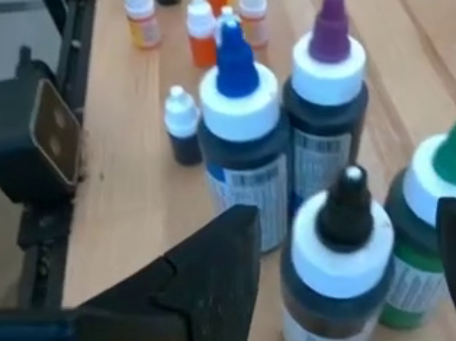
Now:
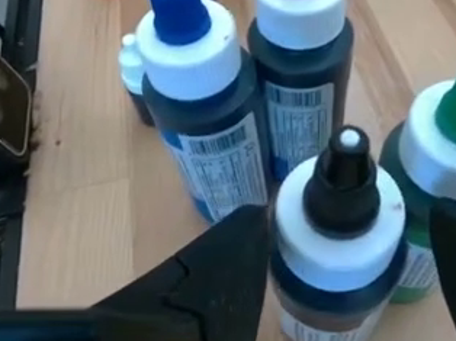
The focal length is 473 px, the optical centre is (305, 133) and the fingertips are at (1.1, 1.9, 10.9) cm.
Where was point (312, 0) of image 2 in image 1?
[339, 68]
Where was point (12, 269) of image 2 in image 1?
[58, 285]
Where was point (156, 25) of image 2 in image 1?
[218, 81]
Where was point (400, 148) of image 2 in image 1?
[404, 186]
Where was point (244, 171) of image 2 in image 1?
[272, 204]
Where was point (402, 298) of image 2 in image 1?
[397, 322]
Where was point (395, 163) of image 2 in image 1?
[401, 201]
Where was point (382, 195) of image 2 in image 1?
[375, 215]
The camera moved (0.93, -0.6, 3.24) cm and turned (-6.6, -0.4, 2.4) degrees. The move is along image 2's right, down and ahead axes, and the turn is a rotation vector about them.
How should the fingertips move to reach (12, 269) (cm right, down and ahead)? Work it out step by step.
In image 1: (58, 285)
Lens distortion: small
Corrected for the turn = (58, 285) rotated by (6.6, 0.4, -2.4) degrees = (75, 236)
Parallax in x = 75 − 12 = 63 px
Pixels from centre = 75 − 305 = -230 px
Depth = (focal length × move right − pixels from centre × move ahead) ÷ parallax = (473 × 0.93 − (-230) × 3.24) ÷ 63 = (439.89 − (-745.2)) ÷ 63 = 1185.09 ÷ 63 = 18.8 cm
Right of the camera = (x − centre x) × depth ÷ focal length = (12 − 305) × 18.8 ÷ 473 = -11.6 cm
Down from the camera = (y − centre y) × depth ÷ focal length = (269 − 133) × 18.8 ÷ 473 = 5.4 cm
Offset = (right, down, depth) − fingertips = (-11.6, 5.4, 18.8) − (1.1, 1.9, 10.9) = (-12.7, 3.5, 7.9) cm
If I closed now, would that point be between the fingertips? no
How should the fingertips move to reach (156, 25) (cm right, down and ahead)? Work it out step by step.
In image 1: (218, 81)
Lens distortion: small
Corrected for the turn = (218, 81) rotated by (6.6, 0.4, -2.4) degrees = (216, 29)
Parallax in x = 216 − 156 = 60 px
Pixels from centre = 216 − 305 = -89 px
Depth = (focal length × move right − pixels from centre × move ahead) ÷ parallax = (473 × 0.93 − (-89) × 3.24) ÷ 60 = (439.89 − (-288.36)) ÷ 60 = 728.25 ÷ 60 = 12.1 cm
Right of the camera = (x − centre x) × depth ÷ focal length = (156 − 305) × 12.1 ÷ 473 = -3.8 cm
Down from the camera = (y − centre y) × depth ÷ focal length = (25 − 133) × 12.1 ÷ 473 = -2.8 cm
Offset = (right, down, depth) − fingertips = (-3.8, -2.8, 12.1) − (1.1, 1.9, 10.9) = (-4.9, -4.7, 1.2) cm
If I closed now, would that point be between the fingertips? no
